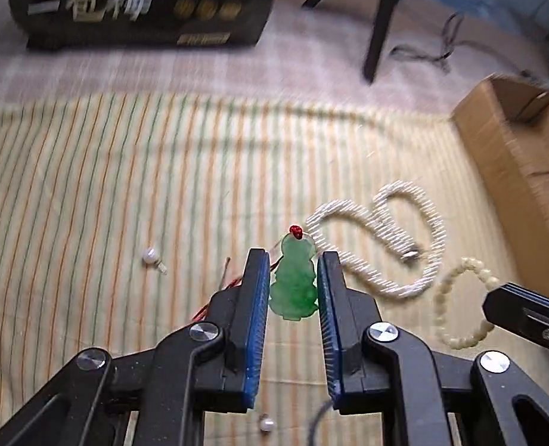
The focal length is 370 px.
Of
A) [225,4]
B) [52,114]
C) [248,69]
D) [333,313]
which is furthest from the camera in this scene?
[248,69]

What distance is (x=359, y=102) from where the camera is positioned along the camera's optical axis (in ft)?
1.078

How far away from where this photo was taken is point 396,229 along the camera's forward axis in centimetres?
27.7

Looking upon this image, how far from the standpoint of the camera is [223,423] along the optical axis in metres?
0.196

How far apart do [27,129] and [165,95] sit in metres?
0.117

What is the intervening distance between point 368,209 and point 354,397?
0.727ft

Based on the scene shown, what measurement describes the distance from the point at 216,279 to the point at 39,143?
16.5 cm

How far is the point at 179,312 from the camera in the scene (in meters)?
0.217

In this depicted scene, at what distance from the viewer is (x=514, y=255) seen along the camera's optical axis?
0.286 metres

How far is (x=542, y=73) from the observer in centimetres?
49.3

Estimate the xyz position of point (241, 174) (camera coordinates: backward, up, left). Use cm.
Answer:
(-26.5, 3.5, 2.4)

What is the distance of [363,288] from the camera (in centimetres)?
25.0

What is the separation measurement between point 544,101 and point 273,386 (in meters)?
0.439

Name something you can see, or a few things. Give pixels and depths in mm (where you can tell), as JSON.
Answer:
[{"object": "bracelet", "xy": [453, 299]}, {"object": "green jade pendant", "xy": [295, 283], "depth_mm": 125}]

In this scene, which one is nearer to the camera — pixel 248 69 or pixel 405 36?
pixel 248 69

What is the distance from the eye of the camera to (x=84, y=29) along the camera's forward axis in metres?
0.257

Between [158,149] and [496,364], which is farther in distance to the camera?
[158,149]

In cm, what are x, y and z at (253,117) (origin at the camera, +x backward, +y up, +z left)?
(-28.6, 8.4, 1.7)
